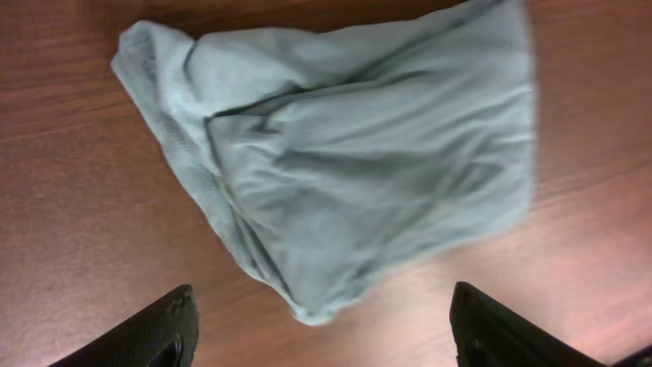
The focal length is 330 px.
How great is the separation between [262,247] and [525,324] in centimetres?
16.4

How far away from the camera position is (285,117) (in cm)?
17.5

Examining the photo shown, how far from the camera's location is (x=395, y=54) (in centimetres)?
18.2

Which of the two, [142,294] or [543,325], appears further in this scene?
[543,325]

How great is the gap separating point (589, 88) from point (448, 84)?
179 millimetres

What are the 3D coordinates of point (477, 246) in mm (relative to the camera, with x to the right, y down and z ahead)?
(137, 57, 301)

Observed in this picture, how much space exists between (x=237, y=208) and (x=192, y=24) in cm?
10.5

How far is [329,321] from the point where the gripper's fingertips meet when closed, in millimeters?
200

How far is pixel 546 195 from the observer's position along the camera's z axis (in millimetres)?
307

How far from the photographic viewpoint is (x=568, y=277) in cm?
36.5

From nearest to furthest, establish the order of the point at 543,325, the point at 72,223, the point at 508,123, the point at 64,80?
1. the point at 64,80
2. the point at 72,223
3. the point at 508,123
4. the point at 543,325

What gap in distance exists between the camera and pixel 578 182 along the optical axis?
315 millimetres

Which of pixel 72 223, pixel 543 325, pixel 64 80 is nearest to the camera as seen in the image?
pixel 64 80

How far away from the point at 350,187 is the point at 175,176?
0.107m

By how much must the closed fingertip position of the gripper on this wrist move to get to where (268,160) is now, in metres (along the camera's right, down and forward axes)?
(-0.031, -0.047, 0.084)

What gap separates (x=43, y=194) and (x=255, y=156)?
122 mm

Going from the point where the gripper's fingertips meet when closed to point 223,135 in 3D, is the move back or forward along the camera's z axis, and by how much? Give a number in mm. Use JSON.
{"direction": "forward", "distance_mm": 74}

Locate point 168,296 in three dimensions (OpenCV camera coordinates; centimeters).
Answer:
(-4.0, 2.8, 8.3)

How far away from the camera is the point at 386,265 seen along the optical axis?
0.230 meters

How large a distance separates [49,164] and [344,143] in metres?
0.162

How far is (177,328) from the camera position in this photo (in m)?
0.083

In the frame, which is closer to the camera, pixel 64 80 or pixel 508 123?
pixel 64 80

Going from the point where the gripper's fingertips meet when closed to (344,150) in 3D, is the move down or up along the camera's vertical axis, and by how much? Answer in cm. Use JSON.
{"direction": "up", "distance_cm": 5.3}

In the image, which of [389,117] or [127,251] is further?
[127,251]

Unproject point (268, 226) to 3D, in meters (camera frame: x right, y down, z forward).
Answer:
(-0.034, 0.025, 0.192)

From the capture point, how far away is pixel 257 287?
0.804ft

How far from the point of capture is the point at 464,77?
19.0 centimetres
